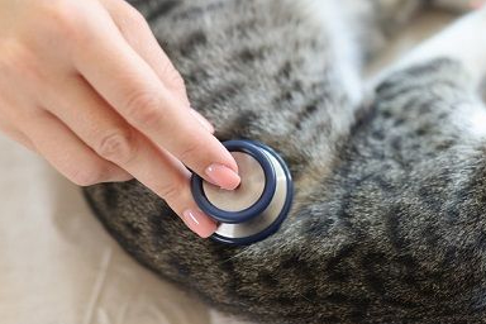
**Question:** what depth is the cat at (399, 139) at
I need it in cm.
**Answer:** Around 47.4 centimetres.

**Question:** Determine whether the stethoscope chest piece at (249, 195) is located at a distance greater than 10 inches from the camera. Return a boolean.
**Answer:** true

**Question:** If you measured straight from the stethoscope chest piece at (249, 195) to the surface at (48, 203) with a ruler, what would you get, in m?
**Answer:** roughly 0.155 metres

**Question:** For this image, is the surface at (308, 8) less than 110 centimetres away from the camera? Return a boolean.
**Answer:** true

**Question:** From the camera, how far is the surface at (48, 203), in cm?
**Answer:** I'd say 51.2 centimetres.

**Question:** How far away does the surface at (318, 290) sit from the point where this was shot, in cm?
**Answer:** Estimated at 43.4 centimetres.

